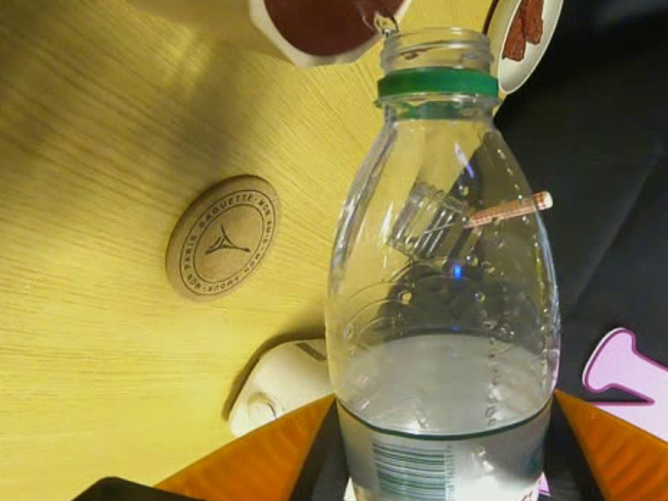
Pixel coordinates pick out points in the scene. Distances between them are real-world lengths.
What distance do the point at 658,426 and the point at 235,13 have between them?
0.751 meters

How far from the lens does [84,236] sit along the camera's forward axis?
194 millimetres

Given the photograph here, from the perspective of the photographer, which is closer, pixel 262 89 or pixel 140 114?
pixel 140 114

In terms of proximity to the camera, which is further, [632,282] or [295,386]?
[632,282]

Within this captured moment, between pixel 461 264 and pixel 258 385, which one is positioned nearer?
pixel 461 264

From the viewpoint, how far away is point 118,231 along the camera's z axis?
0.210 metres

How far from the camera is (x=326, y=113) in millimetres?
302

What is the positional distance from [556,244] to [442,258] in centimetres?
61.3

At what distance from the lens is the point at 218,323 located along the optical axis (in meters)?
0.312

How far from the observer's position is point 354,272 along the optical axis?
10.6cm

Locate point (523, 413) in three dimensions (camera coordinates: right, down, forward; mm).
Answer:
(42, 46, 100)

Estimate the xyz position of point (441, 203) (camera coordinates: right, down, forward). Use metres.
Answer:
(0.022, -0.011, 0.097)

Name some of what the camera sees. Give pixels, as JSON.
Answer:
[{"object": "clear ribbed plastic bottle", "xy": [442, 304]}]

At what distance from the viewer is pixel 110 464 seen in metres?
0.276

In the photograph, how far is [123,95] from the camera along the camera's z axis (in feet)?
0.583

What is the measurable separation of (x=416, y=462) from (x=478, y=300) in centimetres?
4.9

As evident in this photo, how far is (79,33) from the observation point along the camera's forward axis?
0.145m

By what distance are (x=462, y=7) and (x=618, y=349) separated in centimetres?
55.7
